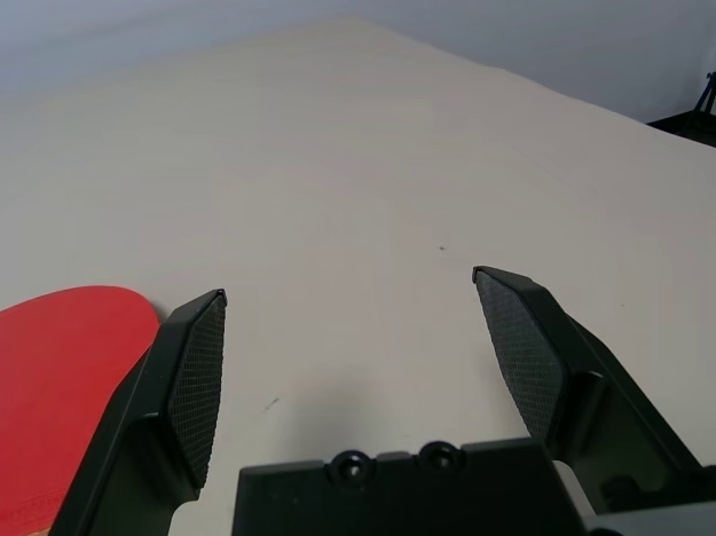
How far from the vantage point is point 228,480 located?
6.59 inches

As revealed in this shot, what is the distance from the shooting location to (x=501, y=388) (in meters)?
0.184

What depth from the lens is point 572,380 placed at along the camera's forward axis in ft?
0.270

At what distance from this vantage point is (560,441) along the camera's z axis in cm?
9.1

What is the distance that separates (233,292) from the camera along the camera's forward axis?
245 millimetres

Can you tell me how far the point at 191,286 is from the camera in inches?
9.77
